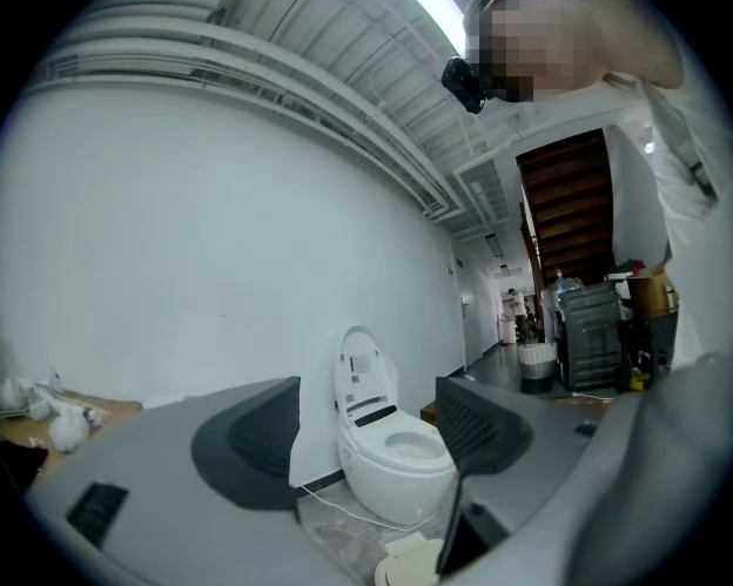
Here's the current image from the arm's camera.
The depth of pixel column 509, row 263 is four hundred forty centimetres.
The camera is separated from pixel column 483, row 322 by three hundred fifty centimetres.
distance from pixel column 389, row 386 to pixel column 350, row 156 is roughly one hundred ninety-seven centimetres
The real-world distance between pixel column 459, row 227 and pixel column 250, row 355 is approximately three hundred fifty-one centimetres.
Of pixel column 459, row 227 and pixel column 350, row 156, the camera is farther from pixel column 459, row 227.
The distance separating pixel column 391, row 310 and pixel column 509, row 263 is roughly five hundred twelve centimetres.
